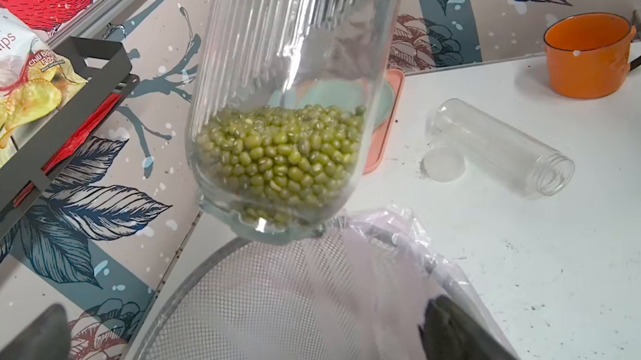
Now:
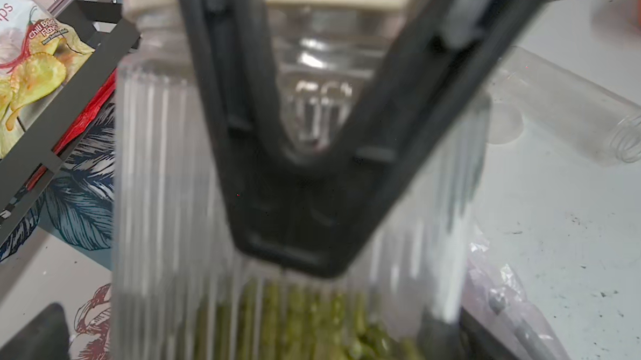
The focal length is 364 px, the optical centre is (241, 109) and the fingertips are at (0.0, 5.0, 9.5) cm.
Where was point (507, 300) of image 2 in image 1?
[437, 262]
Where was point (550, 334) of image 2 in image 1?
[467, 283]
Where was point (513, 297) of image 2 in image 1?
[441, 260]
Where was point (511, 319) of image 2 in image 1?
[439, 275]
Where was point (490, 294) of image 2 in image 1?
[425, 259]
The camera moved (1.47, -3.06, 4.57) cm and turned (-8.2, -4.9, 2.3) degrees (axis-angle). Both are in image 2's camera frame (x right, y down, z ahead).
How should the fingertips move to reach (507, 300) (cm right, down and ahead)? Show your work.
In image 1: (437, 262)
Lens distortion: small
Without the rotation = (437, 262) rotated by (8.2, 4.9, -2.3) degrees = (474, 201)
Shift in y = 201 - 300 = -99 px
Pixels from centre = 201 - 109 = 92 px
Depth = (focal length * move down - pixels from centre * move ahead) / shift = (364 * (-3.06) - 92 * 4.57) / (-99) = (-1113.84 - 420.44) / (-99) = -1534.28 / (-99) = 15.5 cm
Right of the camera ~ 11.4 cm
Down from the camera ~ 7.6 cm
From the fingertips = (right, down, depth) - fingertips = (11.4, 7.6, 15.5) - (0.0, 5.0, 9.5) = (11.4, 2.6, 6.0) cm
Would closing now pinch that exact spot? no
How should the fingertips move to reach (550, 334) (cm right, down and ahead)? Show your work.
In image 1: (467, 283)
Lens distortion: small
Without the rotation = (467, 283) rotated by (8.2, 4.9, -2.3) degrees = (504, 221)
Shift in y = 221 - 334 = -113 px
Pixels from centre = 221 - 109 = 112 px
Depth = (focal length * move down - pixels from centre * move ahead) / shift = (364 * (-3.06) - 112 * 4.57) / (-113) = (-1113.84 - 511.84) / (-113) = -1625.68 / (-113) = 14.4 cm
Right of the camera ~ 12.3 cm
Down from the camera ~ 8.4 cm
From the fingertips = (right, down, depth) - fingertips = (12.3, 8.4, 14.4) - (0.0, 5.0, 9.5) = (12.3, 3.4, 4.9) cm
Would closing now pinch that exact spot? no
